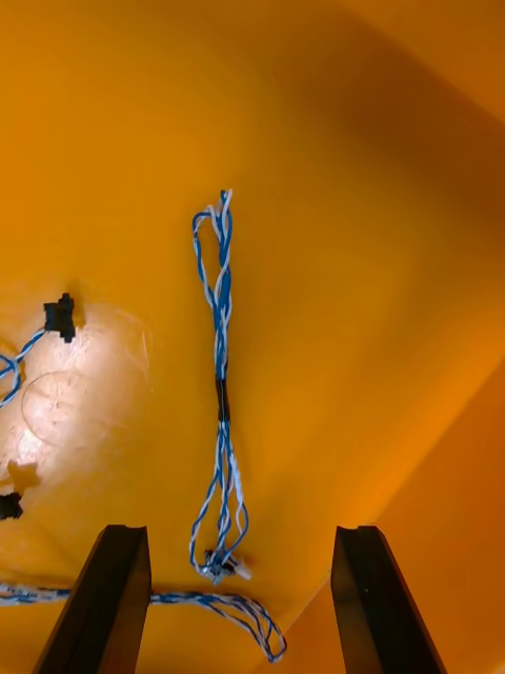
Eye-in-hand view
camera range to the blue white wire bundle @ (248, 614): 19.0 cm
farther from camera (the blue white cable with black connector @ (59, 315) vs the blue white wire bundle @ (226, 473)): the blue white wire bundle
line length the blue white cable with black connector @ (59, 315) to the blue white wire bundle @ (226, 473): 8.6 cm
